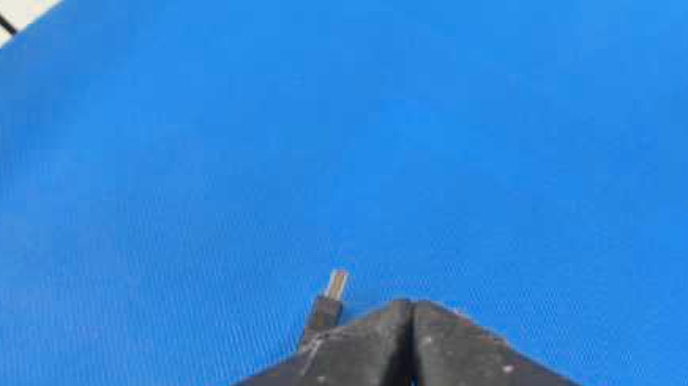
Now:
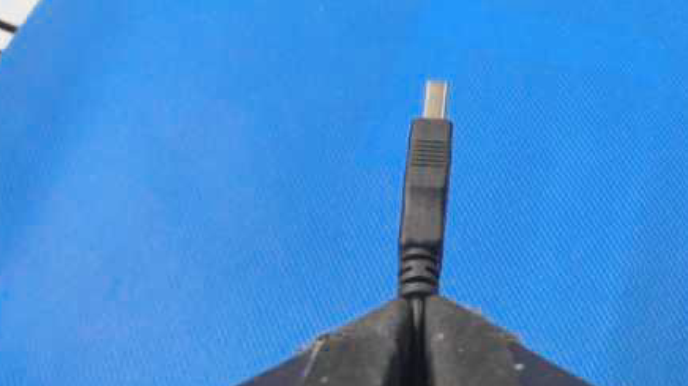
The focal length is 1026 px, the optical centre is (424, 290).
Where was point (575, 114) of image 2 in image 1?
[497, 223]
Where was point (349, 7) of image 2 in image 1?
[321, 90]
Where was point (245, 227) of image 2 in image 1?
[189, 244]
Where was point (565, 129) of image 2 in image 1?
[487, 233]
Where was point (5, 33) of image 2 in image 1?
[3, 31]
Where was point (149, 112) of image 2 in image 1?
[123, 129]
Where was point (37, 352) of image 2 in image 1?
out of view
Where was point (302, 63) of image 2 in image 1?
[270, 125]
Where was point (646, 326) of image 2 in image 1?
out of view
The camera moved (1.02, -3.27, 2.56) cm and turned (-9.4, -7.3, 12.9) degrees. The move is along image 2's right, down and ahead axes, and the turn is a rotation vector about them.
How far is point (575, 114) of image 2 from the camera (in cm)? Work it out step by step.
Match in image 1: (497, 223)
Lens distortion: small
With the camera's turn undone = (497, 223) rotated by (9.4, 7.3, -12.9) degrees = (596, 19)
Disparity in y = 19 - 114 = -95 px
Pixels from centre = 19 - 290 = -271 px
Depth = (focal length * move down - pixels from centre * move ahead) / disparity = (1026 * (-3.27) - (-271) * 2.56) / (-95) = (-3355.02 - (-693.76)) / (-95) = -2661.26 / (-95) = 28.0 cm
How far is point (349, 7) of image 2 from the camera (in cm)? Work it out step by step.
Match in image 1: (321, 90)
Lens distortion: small
With the camera's turn undone = (321, 90) rotated by (9.4, 7.3, -12.9) degrees = (387, -74)
Disparity in y = -74 - 7 = -81 px
Pixels from centre = -74 - 290 = -364 px
Depth = (focal length * move down - pixels from centre * move ahead) / disparity = (1026 * (-3.27) - (-364) * 2.56) / (-81) = (-3355.02 - (-931.84)) / (-81) = -2423.18 / (-81) = 29.9 cm
